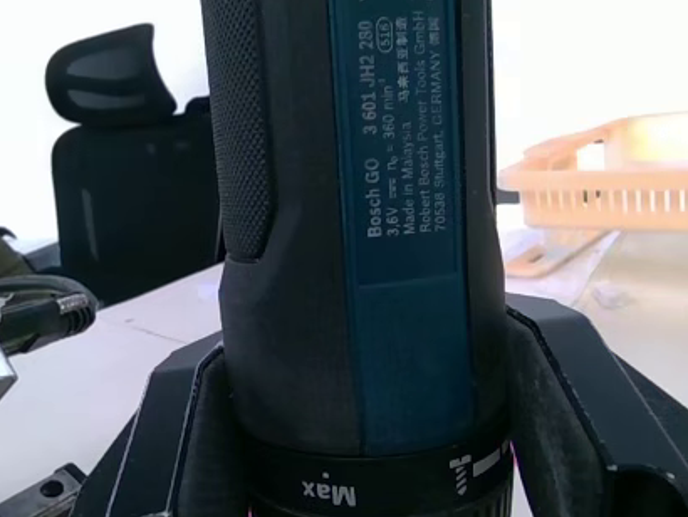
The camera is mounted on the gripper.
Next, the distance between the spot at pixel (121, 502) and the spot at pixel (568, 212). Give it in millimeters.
447 mm.
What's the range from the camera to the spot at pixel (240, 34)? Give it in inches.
2.7 in.
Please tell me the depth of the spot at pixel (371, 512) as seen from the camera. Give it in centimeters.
7.7 cm.
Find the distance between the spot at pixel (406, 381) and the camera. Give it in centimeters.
7.4 cm.
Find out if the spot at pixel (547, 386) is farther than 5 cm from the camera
Yes.
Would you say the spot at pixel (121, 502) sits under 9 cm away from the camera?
Yes.
